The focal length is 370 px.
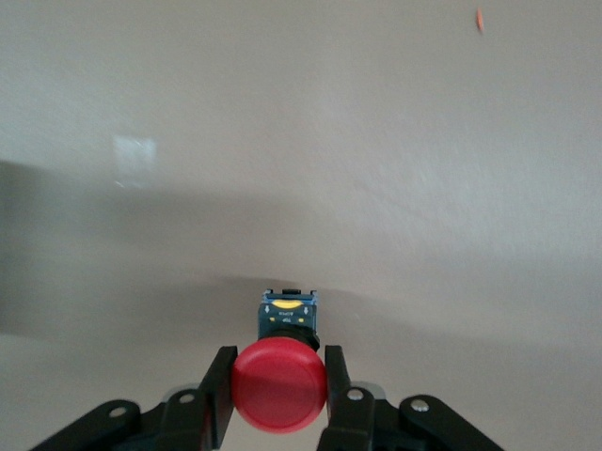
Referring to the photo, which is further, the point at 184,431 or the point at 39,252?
the point at 39,252

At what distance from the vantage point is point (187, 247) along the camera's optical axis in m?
0.231

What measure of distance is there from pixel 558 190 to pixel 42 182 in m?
0.325

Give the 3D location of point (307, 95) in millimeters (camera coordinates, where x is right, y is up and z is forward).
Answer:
(2, 82, 222)

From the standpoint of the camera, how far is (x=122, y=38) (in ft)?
0.713

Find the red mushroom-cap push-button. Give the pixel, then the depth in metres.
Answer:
(279, 387), 0.141 metres

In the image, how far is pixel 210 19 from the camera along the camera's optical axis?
217 mm

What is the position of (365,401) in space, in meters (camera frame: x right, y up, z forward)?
(0.019, -0.054, 0.113)

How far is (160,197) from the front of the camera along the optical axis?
22.8 cm

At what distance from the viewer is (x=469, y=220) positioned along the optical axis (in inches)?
9.11

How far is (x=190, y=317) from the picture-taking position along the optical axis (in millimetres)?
236

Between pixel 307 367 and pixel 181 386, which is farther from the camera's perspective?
pixel 181 386

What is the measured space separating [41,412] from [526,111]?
369mm

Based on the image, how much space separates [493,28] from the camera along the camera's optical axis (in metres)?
0.219

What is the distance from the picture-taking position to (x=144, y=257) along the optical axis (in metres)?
0.232

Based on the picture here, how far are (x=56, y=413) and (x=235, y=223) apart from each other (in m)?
0.177

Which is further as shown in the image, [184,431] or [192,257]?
[192,257]

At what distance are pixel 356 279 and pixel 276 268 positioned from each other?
0.052 m
